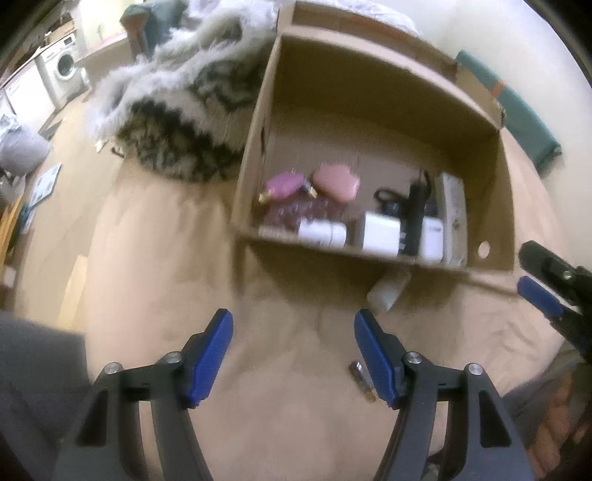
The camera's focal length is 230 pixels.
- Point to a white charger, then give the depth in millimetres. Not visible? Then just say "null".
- x=381, y=235, 215 mm
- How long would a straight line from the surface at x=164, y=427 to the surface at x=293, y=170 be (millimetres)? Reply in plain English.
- Around 238 mm, point to point.
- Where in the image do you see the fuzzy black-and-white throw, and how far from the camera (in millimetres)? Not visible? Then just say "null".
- x=177, y=122, 187 mm
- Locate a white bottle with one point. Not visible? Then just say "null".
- x=320, y=231
